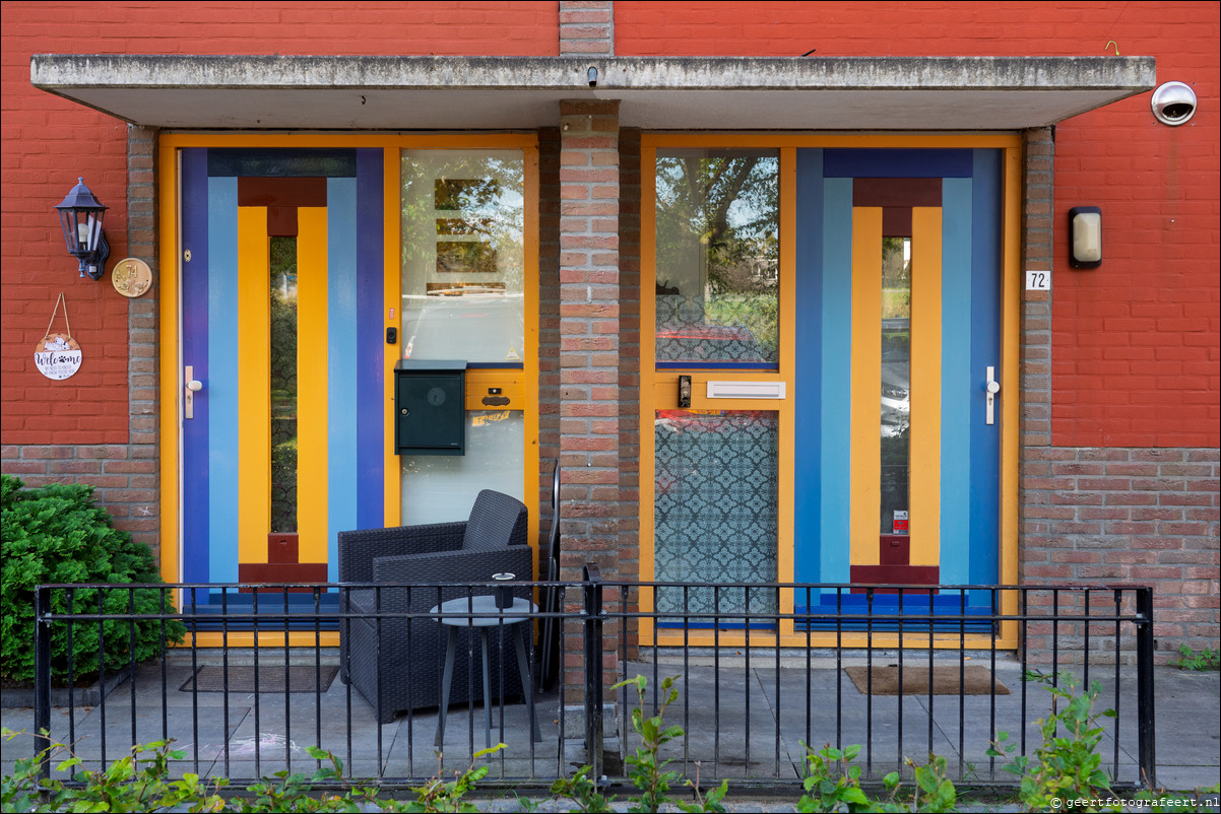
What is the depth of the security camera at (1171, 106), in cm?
535.9
